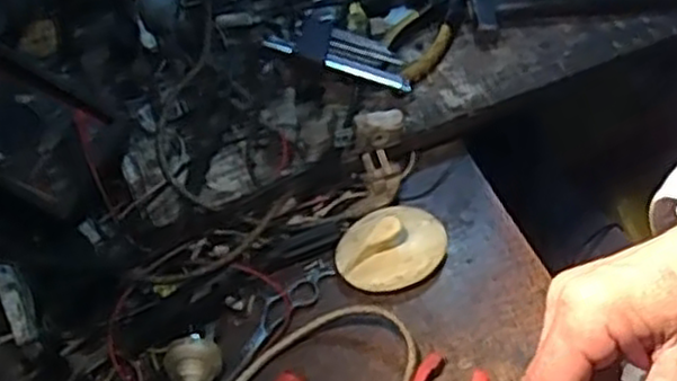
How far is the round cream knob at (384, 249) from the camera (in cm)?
62.9
